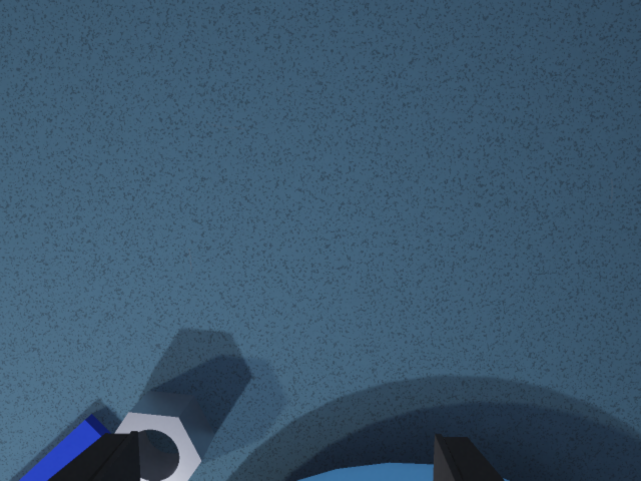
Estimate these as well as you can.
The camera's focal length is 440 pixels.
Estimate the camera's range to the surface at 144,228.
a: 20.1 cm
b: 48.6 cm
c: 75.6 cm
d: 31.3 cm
a
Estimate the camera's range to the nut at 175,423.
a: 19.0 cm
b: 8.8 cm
a
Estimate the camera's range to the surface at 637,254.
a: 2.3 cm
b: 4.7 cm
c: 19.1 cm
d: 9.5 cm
c
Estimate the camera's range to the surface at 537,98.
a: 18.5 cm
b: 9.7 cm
a
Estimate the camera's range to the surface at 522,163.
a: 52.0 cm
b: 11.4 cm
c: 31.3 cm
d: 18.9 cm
d
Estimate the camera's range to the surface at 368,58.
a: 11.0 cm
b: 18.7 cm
b
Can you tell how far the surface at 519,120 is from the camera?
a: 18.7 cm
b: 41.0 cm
a
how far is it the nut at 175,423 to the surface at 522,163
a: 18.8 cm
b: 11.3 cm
a
